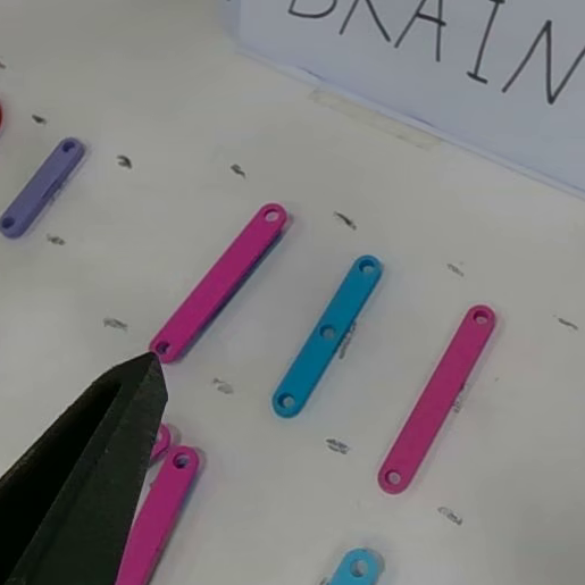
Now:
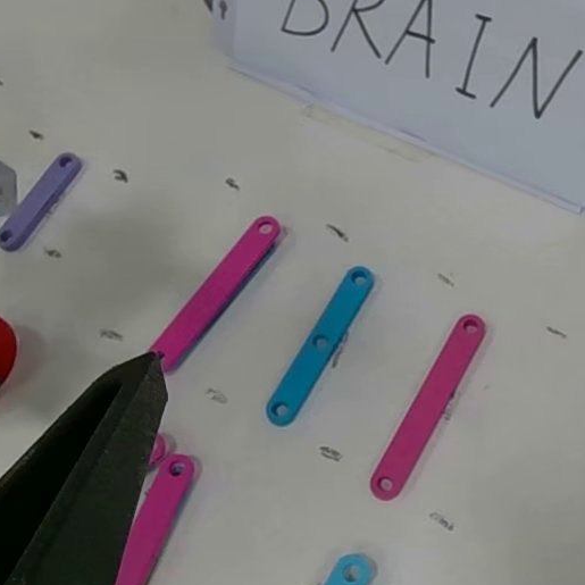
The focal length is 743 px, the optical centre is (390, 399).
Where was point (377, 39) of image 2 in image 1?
[387, 21]
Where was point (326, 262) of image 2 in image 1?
[334, 251]
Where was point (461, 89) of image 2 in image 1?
[473, 73]
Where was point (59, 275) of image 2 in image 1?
[63, 263]
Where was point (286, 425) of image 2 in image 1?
[293, 417]
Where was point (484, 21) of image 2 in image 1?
[497, 2]
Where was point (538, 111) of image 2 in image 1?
[552, 97]
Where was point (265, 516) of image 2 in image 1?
[271, 509]
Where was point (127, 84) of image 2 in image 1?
[131, 68]
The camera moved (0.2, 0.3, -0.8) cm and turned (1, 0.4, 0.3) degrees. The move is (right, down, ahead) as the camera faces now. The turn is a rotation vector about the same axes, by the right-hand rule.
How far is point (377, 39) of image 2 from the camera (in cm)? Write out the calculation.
In image 1: (387, 21)
Lens distortion: small
Corrected for the turn = (387, 21) rotated by (-1, -0.4, -0.3) degrees = (380, 37)
Disparity in x = 380 - 377 = 3 px, too small to triangulate
Depth by eye: about 50.0 cm
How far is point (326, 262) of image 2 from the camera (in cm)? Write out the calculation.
In image 1: (334, 251)
Lens distortion: small
Corrected for the turn = (334, 251) rotated by (-1, -0.4, -0.3) degrees = (328, 265)
Disparity in y = 265 - 262 = 3 px, too small to triangulate
Depth by eye: about 49.4 cm
